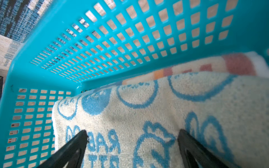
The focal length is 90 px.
(1) left or right for the teal basket @ (102, 36)
Solution: Left.
(2) In this image, how far are the gripper's fingertips from the block-print towel @ (203, 68)?
Solution: 4 in.
(3) In the direction the fingers point, how far is the teal basket @ (102, 36) ahead of the jaws?
Solution: 2 in.
(4) In its own camera frame, must the tool tip rise or drop to point straight at the teal basket @ (102, 36)?
Solution: Up.
